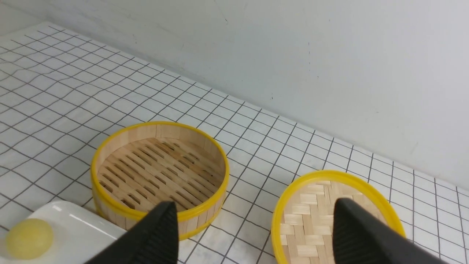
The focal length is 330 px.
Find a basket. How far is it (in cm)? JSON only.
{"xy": [159, 165], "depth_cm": 60.7}
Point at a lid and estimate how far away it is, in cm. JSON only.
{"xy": [311, 219], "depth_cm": 56.0}
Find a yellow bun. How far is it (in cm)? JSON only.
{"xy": [28, 238], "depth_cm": 44.4}
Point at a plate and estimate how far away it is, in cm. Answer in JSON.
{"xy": [73, 227], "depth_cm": 50.2}
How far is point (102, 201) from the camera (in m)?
0.496
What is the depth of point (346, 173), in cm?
59.2
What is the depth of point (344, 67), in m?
0.723
